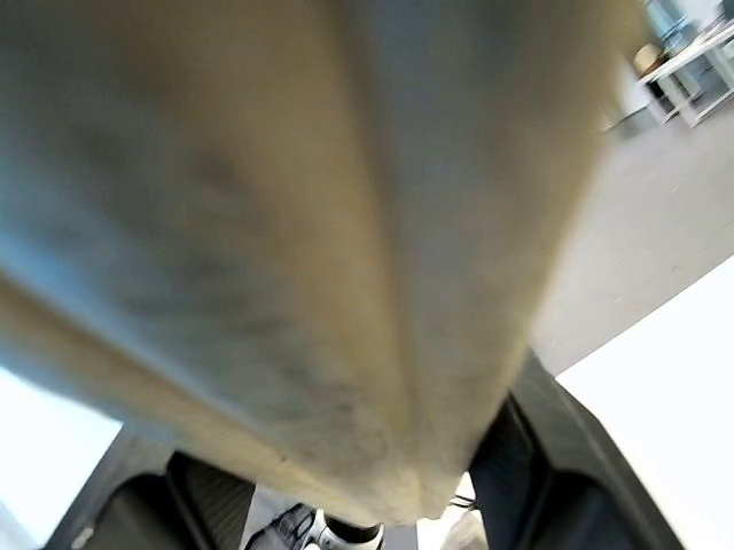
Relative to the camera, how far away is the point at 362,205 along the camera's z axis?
0.052 m

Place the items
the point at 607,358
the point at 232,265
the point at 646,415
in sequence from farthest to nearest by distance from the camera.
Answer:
the point at 607,358 → the point at 646,415 → the point at 232,265

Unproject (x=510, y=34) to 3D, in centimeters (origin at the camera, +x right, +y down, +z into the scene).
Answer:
(2.9, -5.2, 6.9)

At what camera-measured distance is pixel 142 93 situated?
0.060 m

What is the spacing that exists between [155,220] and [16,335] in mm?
22

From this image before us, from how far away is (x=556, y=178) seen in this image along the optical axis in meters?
0.061

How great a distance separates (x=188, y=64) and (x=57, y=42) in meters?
0.026

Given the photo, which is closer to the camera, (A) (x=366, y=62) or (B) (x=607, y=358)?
(A) (x=366, y=62)

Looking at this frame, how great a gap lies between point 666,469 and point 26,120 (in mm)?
536

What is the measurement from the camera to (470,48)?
67 mm

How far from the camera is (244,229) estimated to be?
1.89 inches

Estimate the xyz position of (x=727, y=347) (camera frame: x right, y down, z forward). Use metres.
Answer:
(0.460, 0.066, 0.435)

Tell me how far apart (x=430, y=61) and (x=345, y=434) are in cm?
6.8

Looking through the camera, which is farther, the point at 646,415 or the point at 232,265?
the point at 646,415

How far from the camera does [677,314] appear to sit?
549 mm

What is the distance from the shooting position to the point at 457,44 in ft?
0.220

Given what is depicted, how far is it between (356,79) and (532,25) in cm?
3.8

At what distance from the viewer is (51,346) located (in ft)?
0.145

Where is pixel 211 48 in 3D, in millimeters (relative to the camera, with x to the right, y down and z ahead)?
(-26, -43, 60)

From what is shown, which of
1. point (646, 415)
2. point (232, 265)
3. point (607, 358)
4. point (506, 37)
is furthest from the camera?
point (607, 358)

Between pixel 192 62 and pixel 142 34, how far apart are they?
0.034 ft

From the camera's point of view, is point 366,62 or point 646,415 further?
point 646,415

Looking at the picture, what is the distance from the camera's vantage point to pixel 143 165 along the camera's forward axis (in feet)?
0.177
